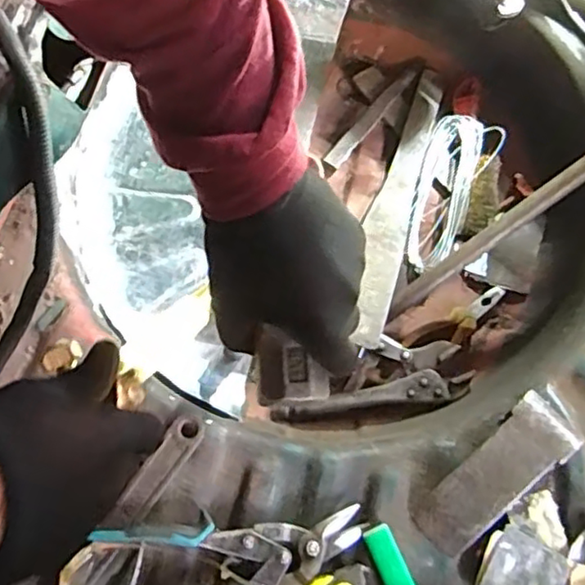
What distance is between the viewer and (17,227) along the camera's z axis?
629mm

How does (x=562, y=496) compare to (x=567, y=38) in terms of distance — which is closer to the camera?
(x=562, y=496)

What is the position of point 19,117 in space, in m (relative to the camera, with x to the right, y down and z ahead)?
(-0.175, -0.112, 0.397)

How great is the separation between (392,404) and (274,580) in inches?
10.10

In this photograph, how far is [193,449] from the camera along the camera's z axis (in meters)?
0.567

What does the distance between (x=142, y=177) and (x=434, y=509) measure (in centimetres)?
50.7

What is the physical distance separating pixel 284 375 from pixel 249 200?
11.7cm

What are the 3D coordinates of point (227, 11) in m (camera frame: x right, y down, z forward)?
(-0.029, -0.128, 0.282)

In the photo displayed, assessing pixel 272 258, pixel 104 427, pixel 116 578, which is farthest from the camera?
pixel 116 578

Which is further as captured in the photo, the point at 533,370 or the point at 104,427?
the point at 533,370

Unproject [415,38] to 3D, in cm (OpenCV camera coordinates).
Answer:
(17.2, -35.6, 87.8)

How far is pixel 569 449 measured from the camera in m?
0.560

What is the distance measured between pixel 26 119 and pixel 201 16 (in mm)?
182

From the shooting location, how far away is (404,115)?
2.832 feet

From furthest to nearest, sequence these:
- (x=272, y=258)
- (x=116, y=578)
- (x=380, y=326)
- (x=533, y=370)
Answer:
(x=380, y=326) → (x=533, y=370) → (x=116, y=578) → (x=272, y=258)

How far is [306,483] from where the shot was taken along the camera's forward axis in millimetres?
576

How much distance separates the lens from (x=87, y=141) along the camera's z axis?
0.776 metres

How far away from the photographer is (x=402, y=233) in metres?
0.782

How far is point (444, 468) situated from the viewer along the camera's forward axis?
0.587 m

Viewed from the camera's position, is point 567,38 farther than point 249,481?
Yes

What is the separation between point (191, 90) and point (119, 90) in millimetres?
559

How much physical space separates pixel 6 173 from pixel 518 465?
0.468m

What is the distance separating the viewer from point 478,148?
0.821m
